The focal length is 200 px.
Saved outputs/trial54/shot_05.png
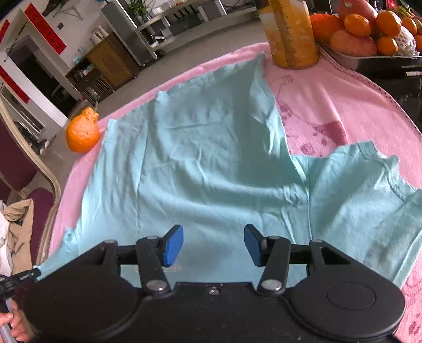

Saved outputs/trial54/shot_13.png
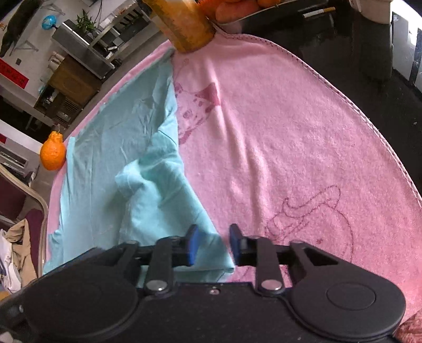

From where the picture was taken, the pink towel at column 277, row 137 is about 0.18 m away.
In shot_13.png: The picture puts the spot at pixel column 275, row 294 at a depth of 0.05 m.
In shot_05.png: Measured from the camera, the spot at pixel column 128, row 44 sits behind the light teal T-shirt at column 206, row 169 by 1.33 m.
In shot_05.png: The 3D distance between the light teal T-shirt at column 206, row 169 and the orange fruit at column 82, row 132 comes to 0.36 m.
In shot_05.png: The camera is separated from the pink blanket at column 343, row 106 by 0.20 m.
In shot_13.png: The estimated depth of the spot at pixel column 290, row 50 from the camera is 0.21 m.
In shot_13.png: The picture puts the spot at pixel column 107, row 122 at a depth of 0.37 m.
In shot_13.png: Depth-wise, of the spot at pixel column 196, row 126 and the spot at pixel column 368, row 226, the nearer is the spot at pixel column 368, row 226.
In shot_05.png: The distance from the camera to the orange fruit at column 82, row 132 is 0.38 m.
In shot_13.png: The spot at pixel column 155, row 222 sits 0.20 m from the camera.
